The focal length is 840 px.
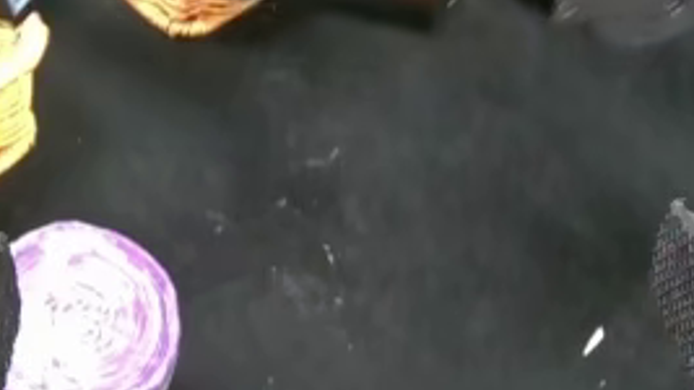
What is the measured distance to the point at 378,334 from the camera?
401 millimetres

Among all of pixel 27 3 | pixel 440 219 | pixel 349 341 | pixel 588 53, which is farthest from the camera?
pixel 588 53

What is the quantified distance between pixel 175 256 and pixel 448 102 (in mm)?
202

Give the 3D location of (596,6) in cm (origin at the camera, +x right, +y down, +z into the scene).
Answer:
(6.5, -4.9, 23.3)

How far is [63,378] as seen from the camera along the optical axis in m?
0.223

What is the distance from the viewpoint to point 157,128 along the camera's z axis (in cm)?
42.4

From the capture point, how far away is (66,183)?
387mm

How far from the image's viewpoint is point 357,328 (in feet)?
1.307

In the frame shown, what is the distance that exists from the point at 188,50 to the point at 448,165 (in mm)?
157

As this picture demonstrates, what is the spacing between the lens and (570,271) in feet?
1.531

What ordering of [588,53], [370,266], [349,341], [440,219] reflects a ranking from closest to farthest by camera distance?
[349,341] < [370,266] < [440,219] < [588,53]

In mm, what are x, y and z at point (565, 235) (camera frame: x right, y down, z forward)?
(120, 23, 481)

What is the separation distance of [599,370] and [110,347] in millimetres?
286

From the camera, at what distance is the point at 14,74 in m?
0.335

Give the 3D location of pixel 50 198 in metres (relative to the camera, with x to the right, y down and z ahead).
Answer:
(-0.137, 0.002, 0.379)

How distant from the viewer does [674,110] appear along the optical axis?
577 mm

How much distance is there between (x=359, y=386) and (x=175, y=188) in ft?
0.428

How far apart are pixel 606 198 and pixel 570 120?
0.057 metres

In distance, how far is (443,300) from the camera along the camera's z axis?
42.6 centimetres

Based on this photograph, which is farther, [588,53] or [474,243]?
[588,53]

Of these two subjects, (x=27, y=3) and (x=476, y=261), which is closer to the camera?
(x=27, y=3)

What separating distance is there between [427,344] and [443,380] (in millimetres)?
19
